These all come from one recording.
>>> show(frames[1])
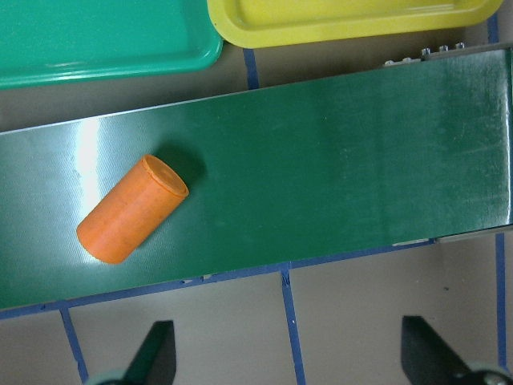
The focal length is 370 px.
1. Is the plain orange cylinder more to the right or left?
Left.
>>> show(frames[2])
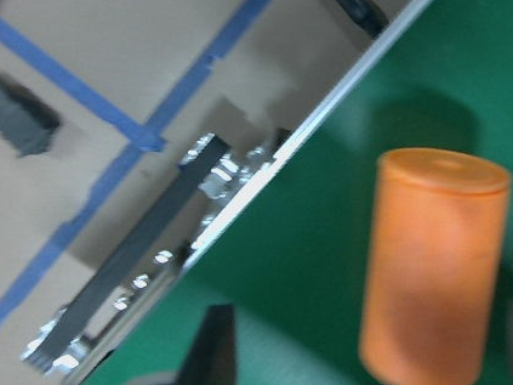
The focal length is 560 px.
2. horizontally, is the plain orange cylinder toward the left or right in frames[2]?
Right.
